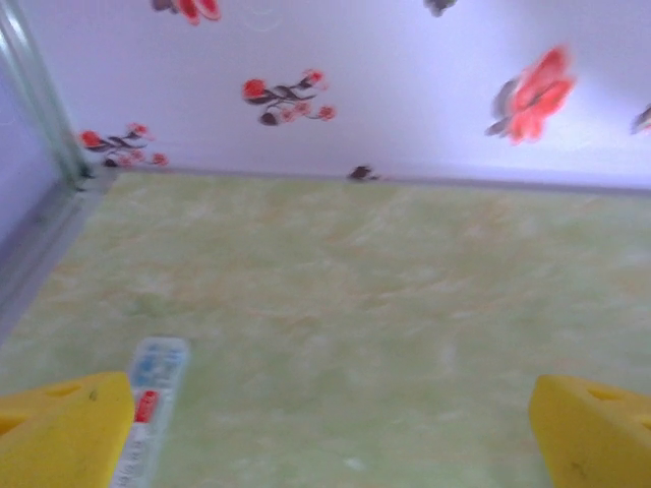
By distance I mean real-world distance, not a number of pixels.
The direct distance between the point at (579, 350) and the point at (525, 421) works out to 9.9 cm.
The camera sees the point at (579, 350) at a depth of 36.4 cm.
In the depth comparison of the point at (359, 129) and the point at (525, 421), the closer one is the point at (525, 421).
